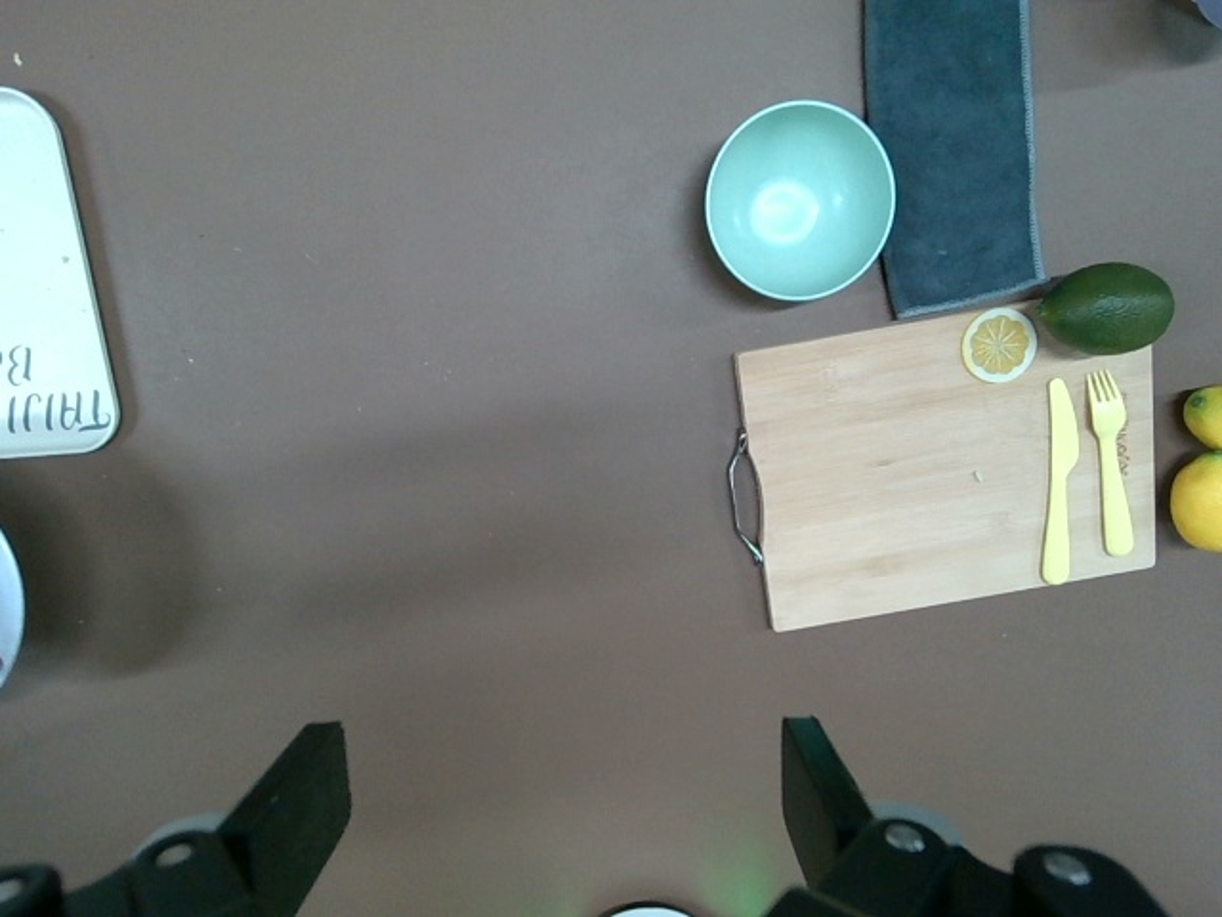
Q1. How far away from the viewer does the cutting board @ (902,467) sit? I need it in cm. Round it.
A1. about 59 centimetres

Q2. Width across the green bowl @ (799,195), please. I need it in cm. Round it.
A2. about 13 centimetres

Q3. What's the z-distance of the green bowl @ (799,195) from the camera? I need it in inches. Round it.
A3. about 22 inches

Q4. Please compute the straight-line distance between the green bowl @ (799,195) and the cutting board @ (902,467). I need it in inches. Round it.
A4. about 9 inches

